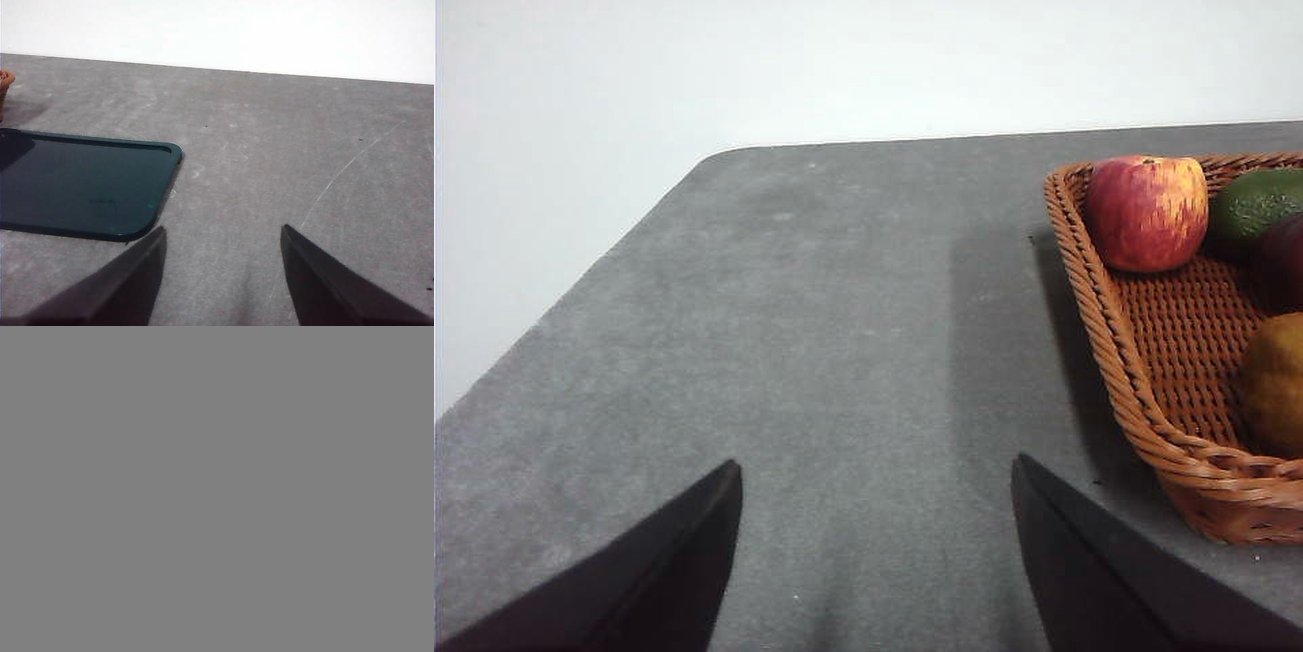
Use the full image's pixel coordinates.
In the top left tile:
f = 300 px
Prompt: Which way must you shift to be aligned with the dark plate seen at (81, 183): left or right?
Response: Pretty sure it's left.

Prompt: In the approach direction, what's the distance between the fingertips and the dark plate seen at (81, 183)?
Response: It's 0.194 metres.

